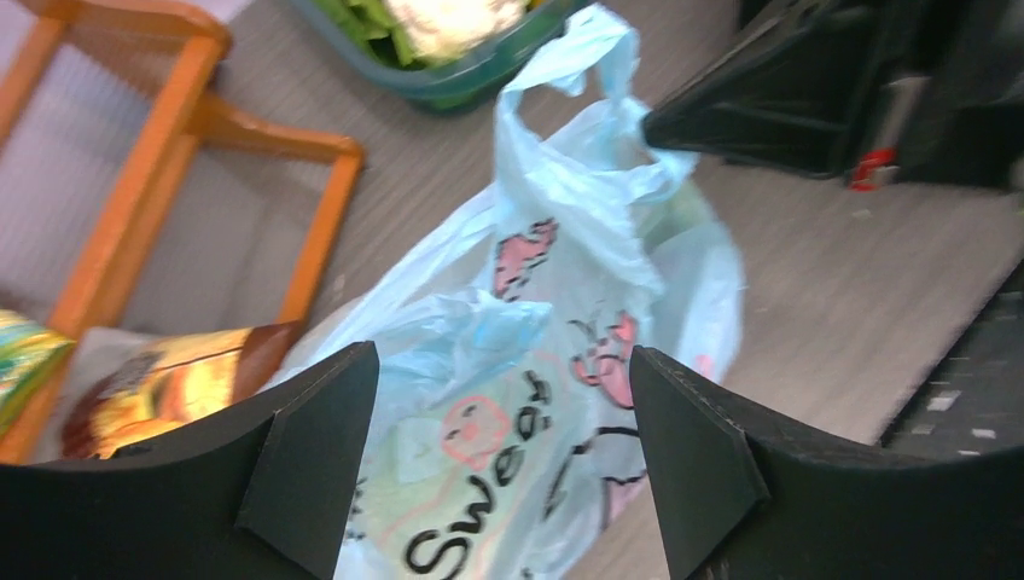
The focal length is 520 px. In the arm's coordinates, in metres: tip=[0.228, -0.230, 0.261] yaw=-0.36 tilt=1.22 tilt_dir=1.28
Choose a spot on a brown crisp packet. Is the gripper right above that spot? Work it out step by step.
Brown crisp packet: pixel (190, 373)
Going straight down, the gripper lands at: (555, 418)
Gap right in the image ≈ -0.235 m
Gap up in the image ≈ 0.029 m
Image right, in the arm's axes = (cos(yaw), sin(yaw)) = (cos(-0.36), sin(-0.36)) = (0.936, -0.352)
Image up, in the arm's axes = (-sin(yaw), cos(yaw)) = (0.352, 0.936)
Move = gap right * image right + gap up * image up = -0.235 * (0.936, -0.352) + 0.029 * (0.352, 0.936) = (-0.210, 0.110) m
New position = tip + move = (0.228, -0.230) + (-0.210, 0.110) = (0.018, -0.120) m
Length of the move = sqrt((-0.210)^2 + 0.110^2) = 0.237 m
Lined up (within 0.02 m)? 0.237 >= 0.02, so no
